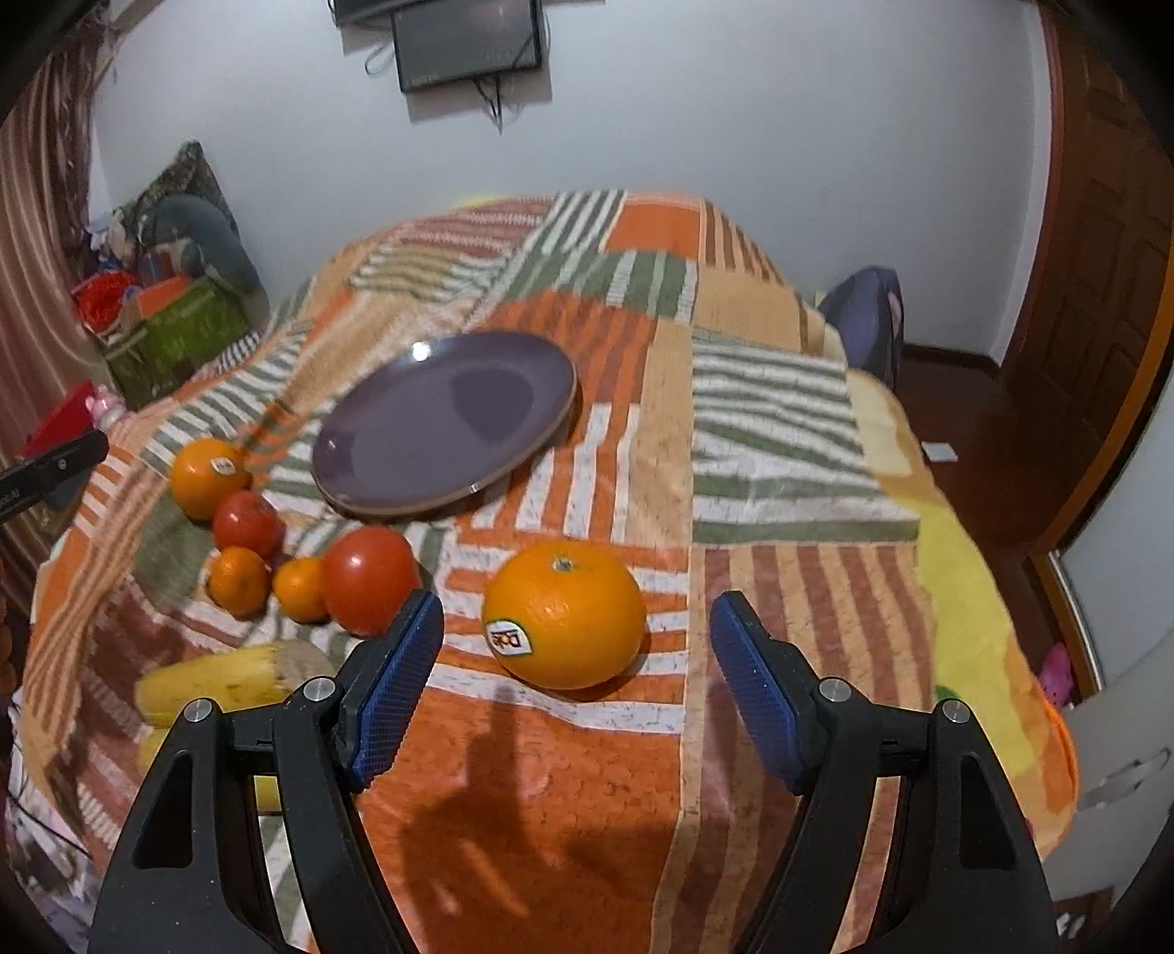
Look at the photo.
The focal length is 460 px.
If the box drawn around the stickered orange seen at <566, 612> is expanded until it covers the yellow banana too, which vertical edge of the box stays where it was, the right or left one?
Right.
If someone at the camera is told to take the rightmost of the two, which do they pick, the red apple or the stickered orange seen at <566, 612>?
The stickered orange.
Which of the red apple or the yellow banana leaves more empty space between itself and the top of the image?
The yellow banana.
